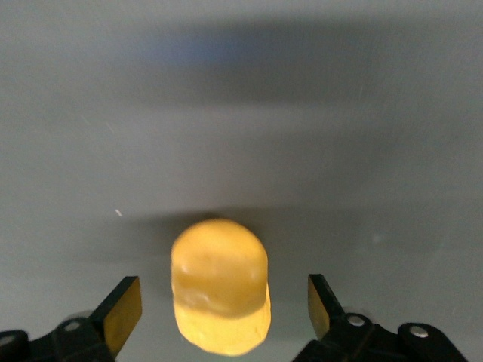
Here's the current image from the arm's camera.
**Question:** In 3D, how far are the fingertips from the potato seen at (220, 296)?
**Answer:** Roughly 0.5 inches.

